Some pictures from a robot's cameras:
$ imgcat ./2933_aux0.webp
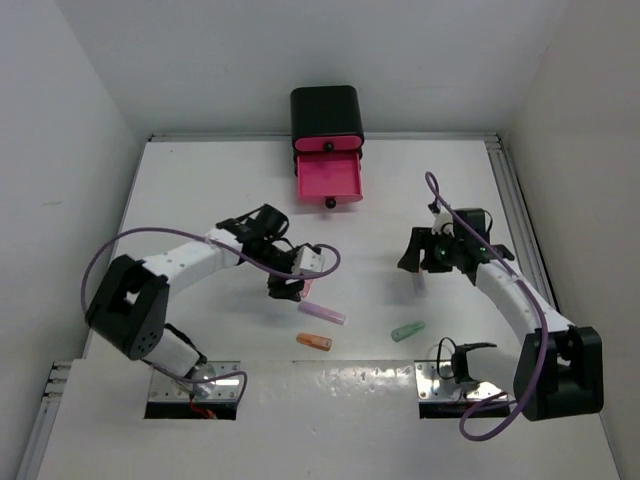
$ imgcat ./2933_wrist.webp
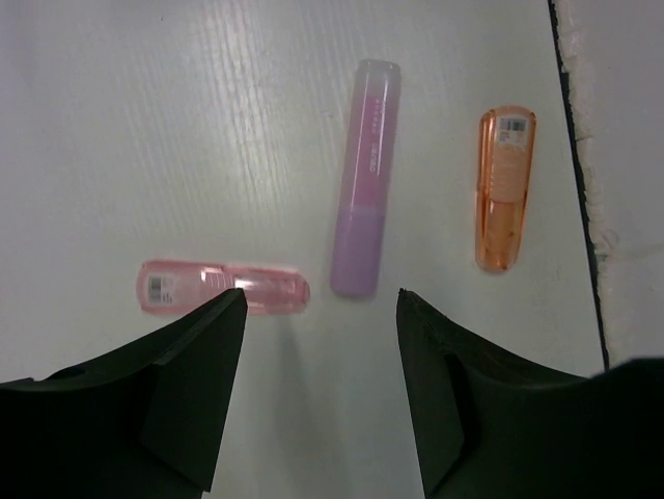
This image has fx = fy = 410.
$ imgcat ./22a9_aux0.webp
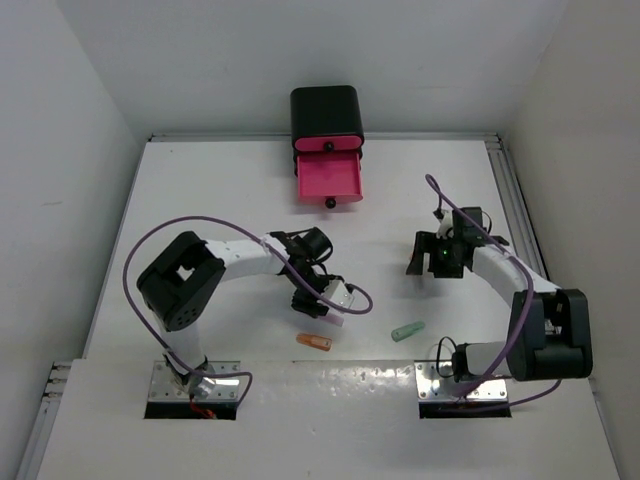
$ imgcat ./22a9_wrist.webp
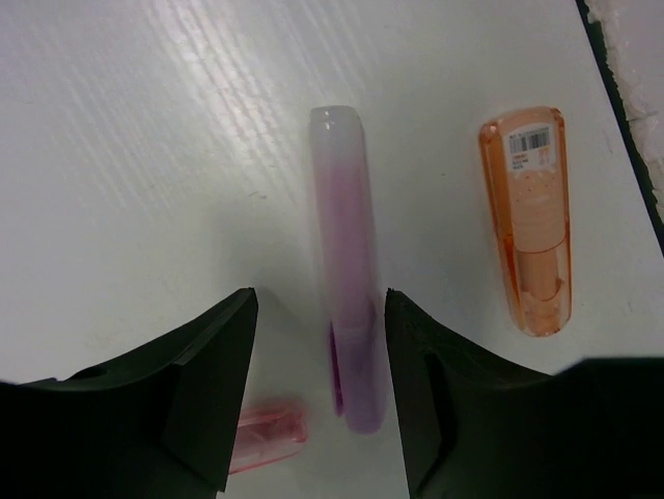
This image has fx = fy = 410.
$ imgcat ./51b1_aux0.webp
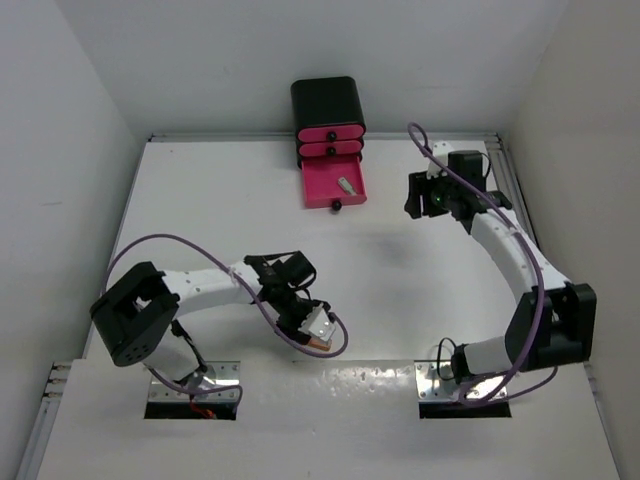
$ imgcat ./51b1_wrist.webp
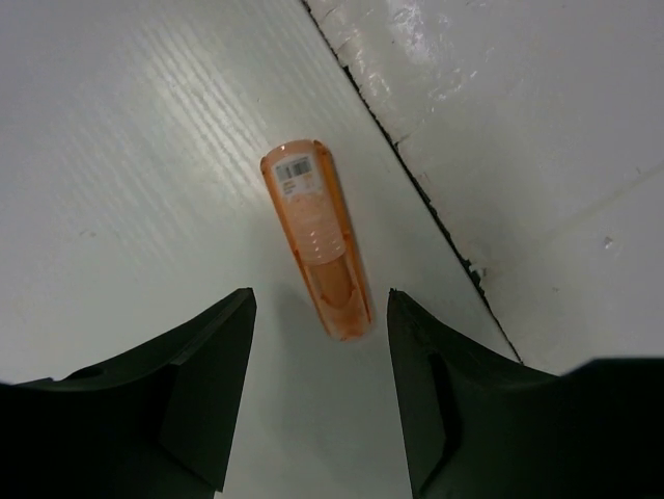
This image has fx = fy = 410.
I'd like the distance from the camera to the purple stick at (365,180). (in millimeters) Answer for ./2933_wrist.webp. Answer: I'd estimate 205 mm.
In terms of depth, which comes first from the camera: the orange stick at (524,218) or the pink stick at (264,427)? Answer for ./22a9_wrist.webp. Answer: The orange stick is closer to the camera.
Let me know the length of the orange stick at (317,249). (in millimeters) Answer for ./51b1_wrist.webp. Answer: Roughly 85 mm.
